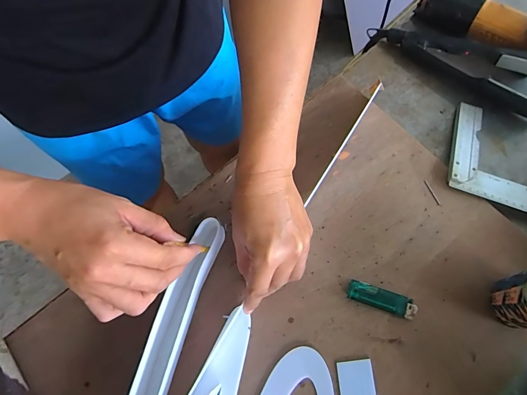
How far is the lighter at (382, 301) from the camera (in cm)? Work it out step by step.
Endpoints: (348, 286), (416, 312)
Actual span ≈ 8.7 cm
Apparent span = √((416 − 348)² + (312 − 286)²) = 73 px
Focal length ≈ 330 px
Distance from the camera = focal length × actual span / apparent span = 330 × 8.7 / 73 = 39.3 cm
